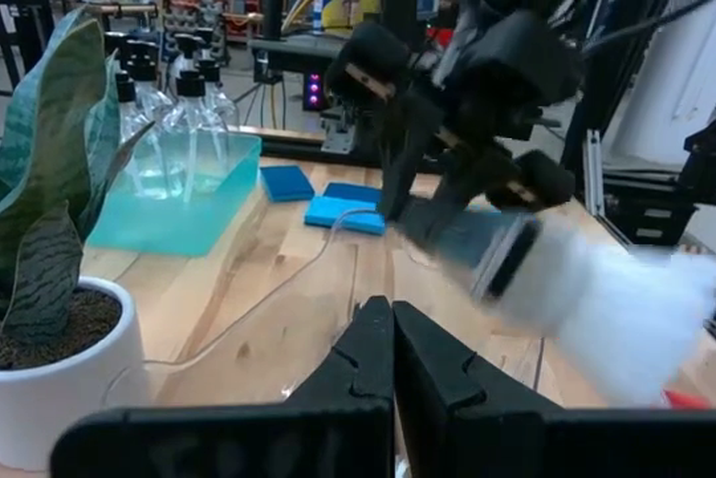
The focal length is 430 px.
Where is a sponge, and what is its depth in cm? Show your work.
Position in the image: (287, 183)
Edges: (264, 183), (309, 183)
Apparent size = 309 - 264 = 45 px
Physical size ≈ 6.7 cm
Distance from the camera = focal length * physical size / apparent size = 430 * 6.7 / 45 = 64.0 cm
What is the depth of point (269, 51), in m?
1.016
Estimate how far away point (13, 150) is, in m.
0.220
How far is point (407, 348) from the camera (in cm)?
8.2
